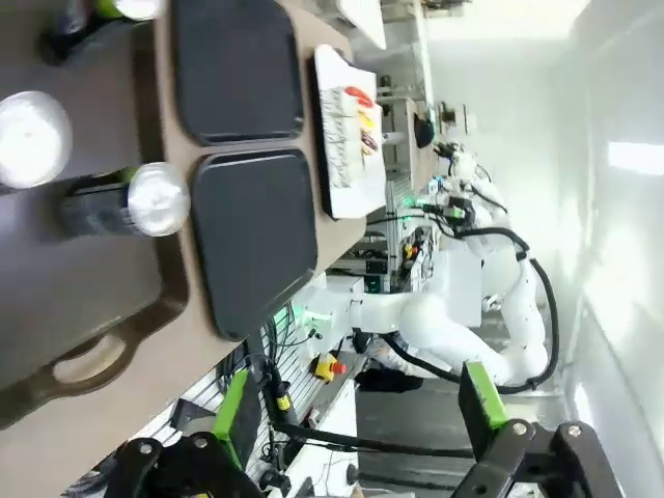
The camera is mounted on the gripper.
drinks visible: yes
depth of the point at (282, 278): 67 cm
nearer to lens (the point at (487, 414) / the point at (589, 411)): the point at (487, 414)
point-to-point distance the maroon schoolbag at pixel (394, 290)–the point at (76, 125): not in frame
